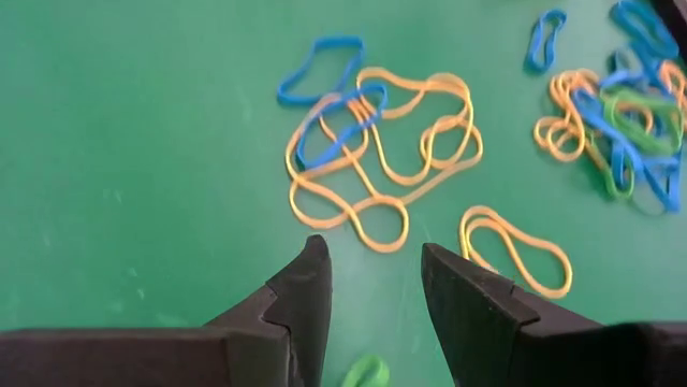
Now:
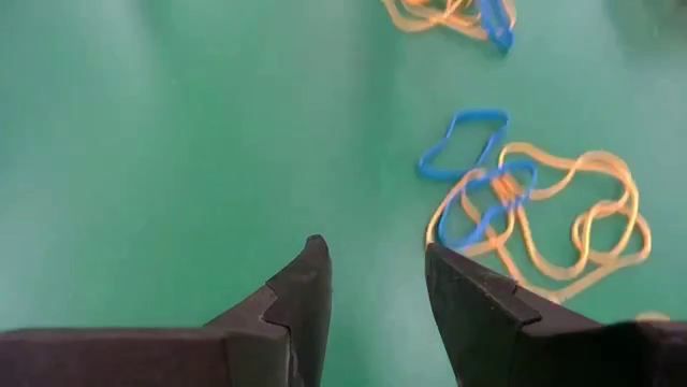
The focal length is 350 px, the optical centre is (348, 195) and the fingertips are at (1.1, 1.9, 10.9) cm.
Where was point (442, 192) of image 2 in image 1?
[301, 114]
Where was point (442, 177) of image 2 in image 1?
[301, 100]
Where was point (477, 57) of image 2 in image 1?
out of view
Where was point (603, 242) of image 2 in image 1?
[444, 151]
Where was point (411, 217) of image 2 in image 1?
[272, 140]
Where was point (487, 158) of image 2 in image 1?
[346, 82]
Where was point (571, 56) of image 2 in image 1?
out of view
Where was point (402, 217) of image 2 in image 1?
[263, 140]
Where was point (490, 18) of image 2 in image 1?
out of view
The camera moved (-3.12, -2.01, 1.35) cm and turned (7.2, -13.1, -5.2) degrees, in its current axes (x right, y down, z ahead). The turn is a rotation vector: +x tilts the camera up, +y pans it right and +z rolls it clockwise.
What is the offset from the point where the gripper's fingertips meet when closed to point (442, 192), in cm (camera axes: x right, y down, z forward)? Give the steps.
Same point in image 1: (301, 114)
Lens distortion: small
Without the rotation = (301, 114) rotated by (-7.2, 13.1, 5.2) degrees = (387, 159)
Disparity in x = 387 − 442 = -55 px
Pixels from centre = 387 − 348 = 39 px
Depth = (focal length × move right − pixels from centre × move ahead) / disparity = (350 × (-3.12) − 39 × 1.35) / (-55) = (-1092 − 52.65) / (-55) = -1144.65 / (-55) = 20.8 cm
Right of the camera = (x − centre x) × depth / focal length = (442 − 348) × 20.8 / 350 = 5.6 cm
Down from the camera = (y − centre y) × depth / focal length = (192 − 195) × 20.8 / 350 = -0.2 cm
From the fingertips = (right, down, depth) − fingertips = (5.6, -0.2, 20.8) − (1.1, 1.9, 10.9) = (4.5, -2.1, 9.9) cm
Would closing now pinch that exact spot? no
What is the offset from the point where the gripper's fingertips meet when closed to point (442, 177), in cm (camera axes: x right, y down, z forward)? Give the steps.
Same point in image 1: (301, 100)
Lens distortion: small
Without the rotation = (301, 100) rotated by (-7.2, 13.1, 5.2) degrees = (388, 146)
Disparity in x = 388 − 442 = -54 px
Pixels from centre = 388 − 348 = 40 px
Depth = (focal length × move right − pixels from centre × move ahead) / disparity = (350 × (-3.12) − 40 × 1.35) / (-54) = (-1092 − 54) / (-54) = -1146 / (-54) = 21.2 cm
Right of the camera = (x − centre x) × depth / focal length = (442 − 348) × 21.2 / 350 = 5.7 cm
Down from the camera = (y − centre y) × depth / focal length = (177 − 195) × 21.2 / 350 = -1.1 cm
From the fingertips = (right, down, depth) − fingertips = (5.7, -1.1, 21.2) − (1.1, 1.9, 10.9) = (4.6, -3.0, 10.3) cm
Would closing now pinch that exact spot? no
